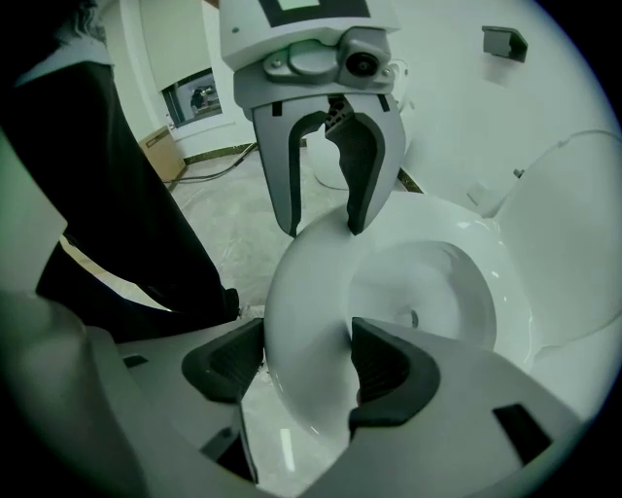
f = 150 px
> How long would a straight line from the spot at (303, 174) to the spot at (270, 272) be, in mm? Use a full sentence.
The straight-line distance between the spot at (303, 174) and the spot at (270, 272) is 800 millimetres.
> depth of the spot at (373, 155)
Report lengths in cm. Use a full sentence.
The spot at (373, 155) is at a depth of 9.4 centimetres.
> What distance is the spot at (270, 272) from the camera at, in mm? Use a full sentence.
The estimated depth of the spot at (270, 272) from the camera is 634 millimetres.
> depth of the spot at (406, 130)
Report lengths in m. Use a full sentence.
Measured from the camera, the spot at (406, 130) is 0.625 metres away.
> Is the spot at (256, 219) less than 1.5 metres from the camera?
yes
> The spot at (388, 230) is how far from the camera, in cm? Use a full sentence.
In camera coordinates, the spot at (388, 230) has a depth of 12.1 centimetres.
